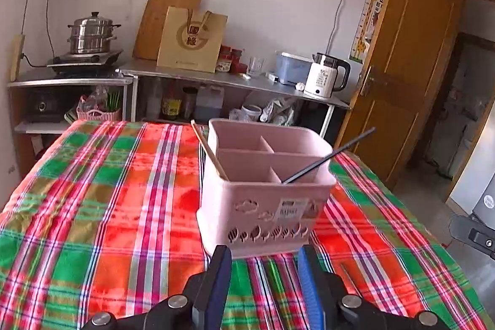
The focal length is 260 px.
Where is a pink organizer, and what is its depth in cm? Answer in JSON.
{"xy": [254, 214], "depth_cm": 28.5}
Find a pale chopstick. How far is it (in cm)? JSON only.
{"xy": [217, 163], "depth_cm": 26.6}
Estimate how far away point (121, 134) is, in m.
0.488
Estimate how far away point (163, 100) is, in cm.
135.4
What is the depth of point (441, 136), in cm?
305.3
